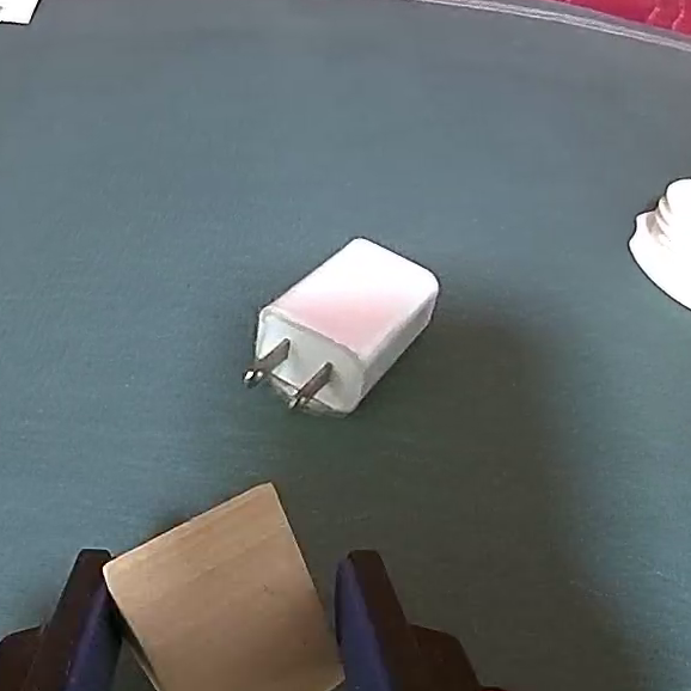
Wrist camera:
Would the pale wooden block at [220, 609] be in the half of this photo touching the neighbouring image if the neighbour went on the left? -> yes
If the robot clears objects from right to left in the image, which does it pick first, the white charger plug or the pale wooden block at [220, 609]? -> the white charger plug
